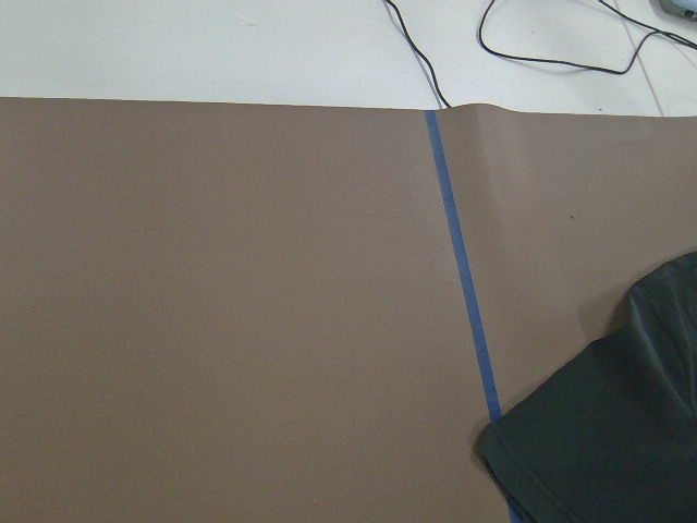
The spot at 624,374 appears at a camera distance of 16.4 in.
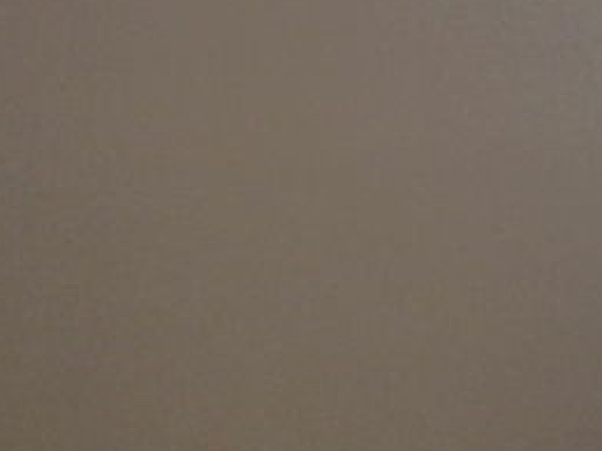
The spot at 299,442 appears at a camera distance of 14.3 in.
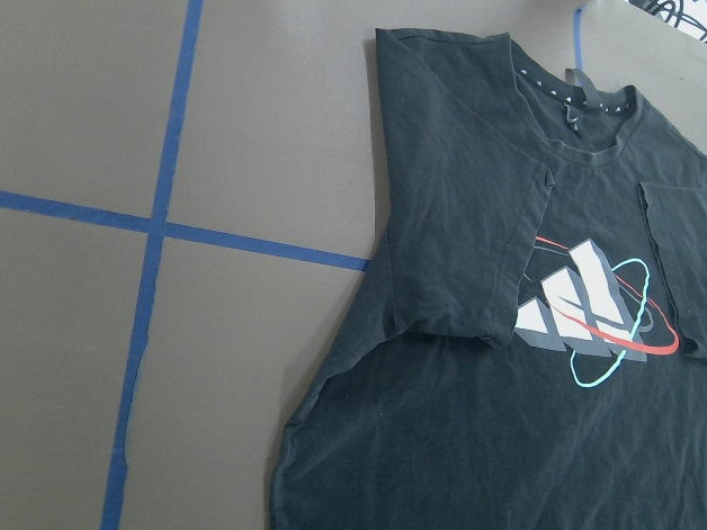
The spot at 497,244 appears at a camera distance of 17.8 in.
